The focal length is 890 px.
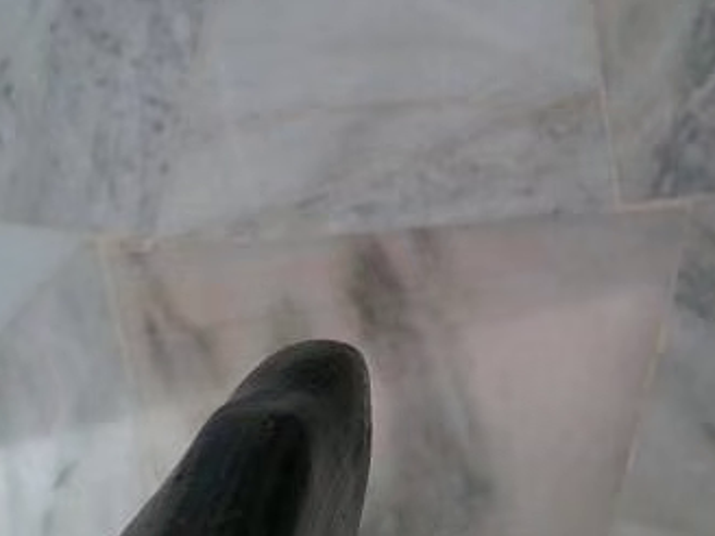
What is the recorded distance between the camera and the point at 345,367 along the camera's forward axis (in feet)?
0.306

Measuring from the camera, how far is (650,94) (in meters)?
0.723

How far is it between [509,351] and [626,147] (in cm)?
19.7

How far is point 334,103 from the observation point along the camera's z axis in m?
0.791

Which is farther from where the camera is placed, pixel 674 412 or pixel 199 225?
pixel 199 225

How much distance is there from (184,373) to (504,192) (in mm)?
310

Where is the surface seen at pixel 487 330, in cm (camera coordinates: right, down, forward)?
(10.5, 5.1, 71.2)

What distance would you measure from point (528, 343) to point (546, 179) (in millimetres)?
138

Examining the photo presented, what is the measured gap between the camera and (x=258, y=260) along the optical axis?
77.4 centimetres

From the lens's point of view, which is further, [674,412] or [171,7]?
[171,7]

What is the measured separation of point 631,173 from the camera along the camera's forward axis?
711mm

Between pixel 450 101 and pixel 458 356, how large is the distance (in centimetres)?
22.1

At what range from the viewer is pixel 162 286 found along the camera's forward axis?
79.0 centimetres

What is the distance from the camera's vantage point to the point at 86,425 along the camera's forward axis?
780 mm

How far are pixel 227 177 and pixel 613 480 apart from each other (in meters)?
0.417

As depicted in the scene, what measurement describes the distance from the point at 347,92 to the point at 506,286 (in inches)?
8.89

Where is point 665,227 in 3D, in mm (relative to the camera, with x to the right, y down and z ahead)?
(249, -33, 694)

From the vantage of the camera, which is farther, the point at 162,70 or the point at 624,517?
the point at 162,70

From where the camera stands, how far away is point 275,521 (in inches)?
2.55

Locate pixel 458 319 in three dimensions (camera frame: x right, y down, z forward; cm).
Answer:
(8.3, 4.2, 72.0)

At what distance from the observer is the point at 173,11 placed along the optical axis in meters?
0.855
